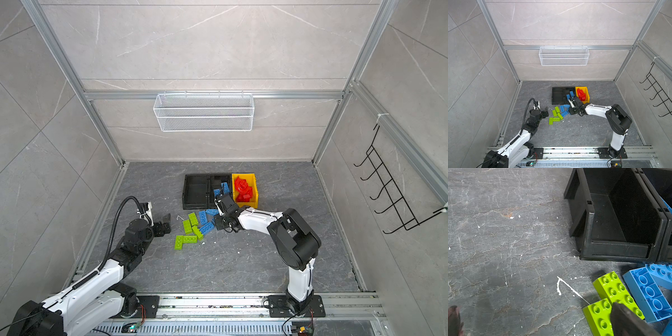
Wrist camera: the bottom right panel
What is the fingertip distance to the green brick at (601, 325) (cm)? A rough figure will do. About 13 centimeters straight-line.
